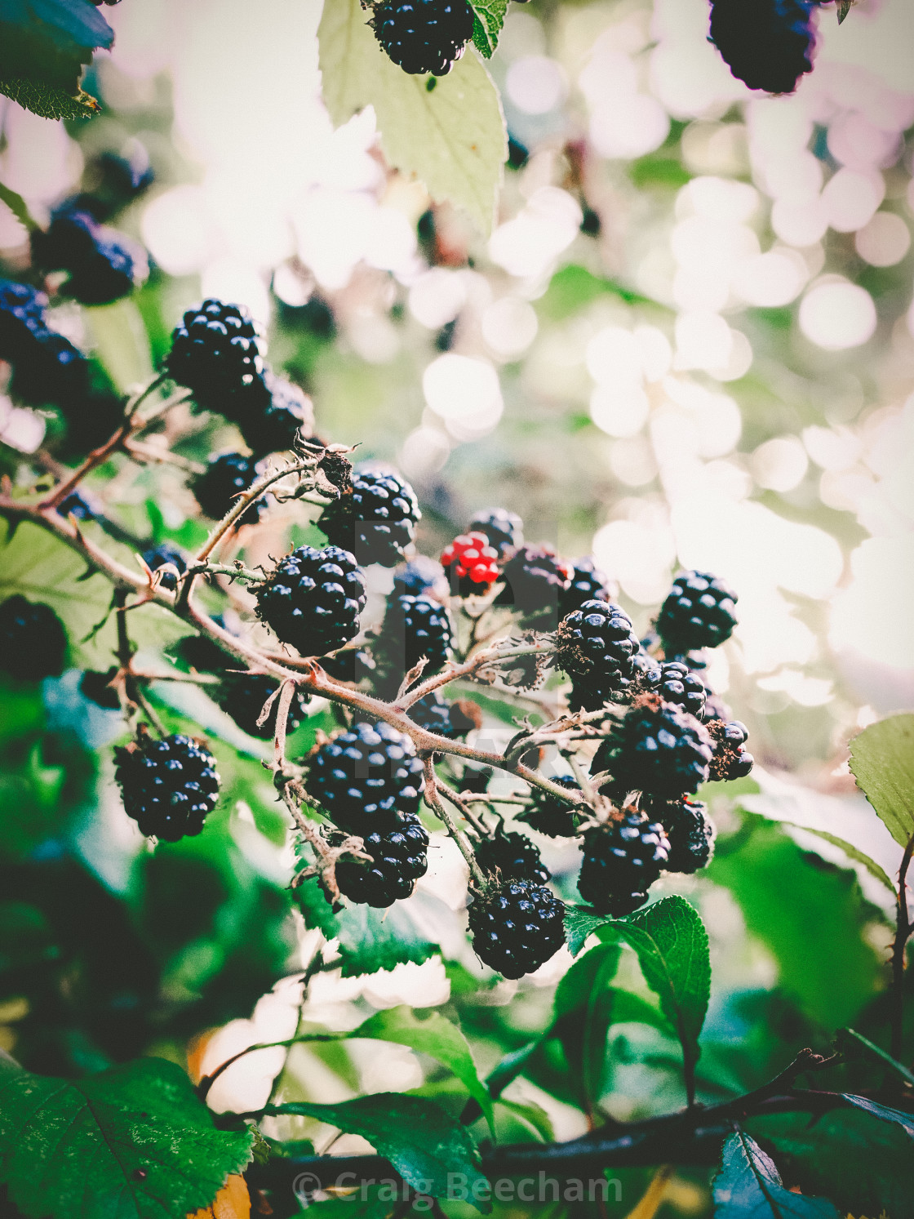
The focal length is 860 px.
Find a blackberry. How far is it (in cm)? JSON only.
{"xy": [656, 751], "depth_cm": 12.6}
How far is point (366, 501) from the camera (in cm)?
15.7
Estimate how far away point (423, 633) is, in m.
0.171
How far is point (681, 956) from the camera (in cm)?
17.2
